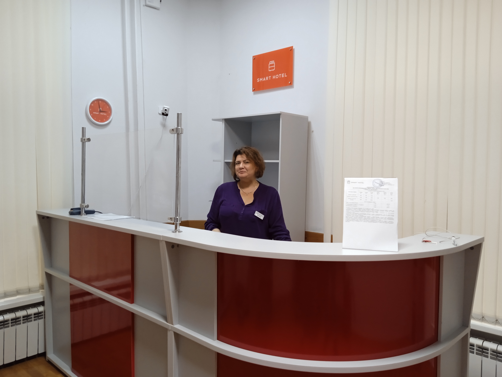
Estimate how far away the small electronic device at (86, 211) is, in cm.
278.1
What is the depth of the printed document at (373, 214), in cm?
165.9
